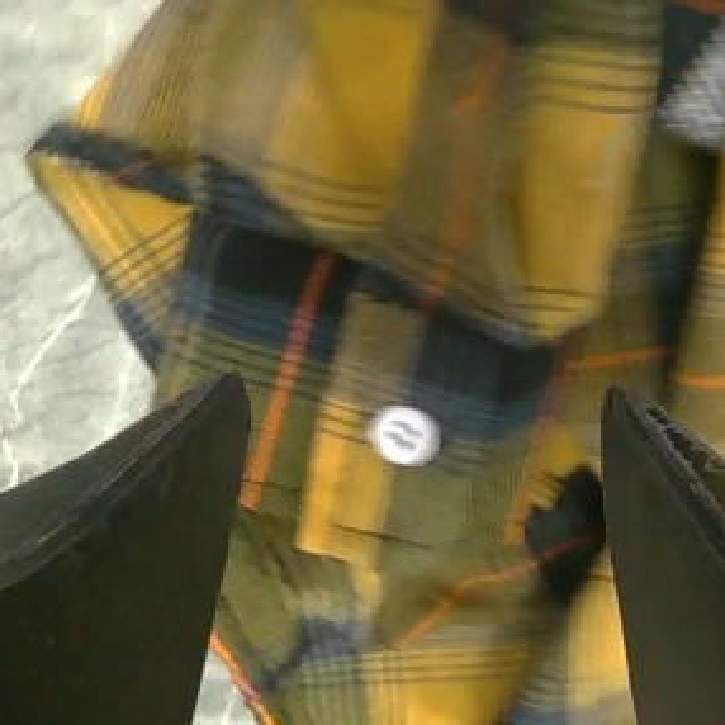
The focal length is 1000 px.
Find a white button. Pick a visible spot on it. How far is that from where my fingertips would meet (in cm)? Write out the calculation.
Where the fingertips would meet: pixel (420, 403), depth ≈ 14.9 cm
White button: pixel (404, 434), depth ≈ 20.2 cm
Ahead = object depth - fingertip depth = 20.2 - 14.9 = 5.3 cm
Right of the fingertips ≈ -0.5 cm
Down from the fingertips ≈ 1.3 cm
Total distance = √(ahead² + right² + down²) = √(5.3² + (-0.5)² + 1.3²) = 5.5 cm
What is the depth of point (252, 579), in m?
0.22
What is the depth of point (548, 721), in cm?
24.4
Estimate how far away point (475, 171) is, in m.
0.18
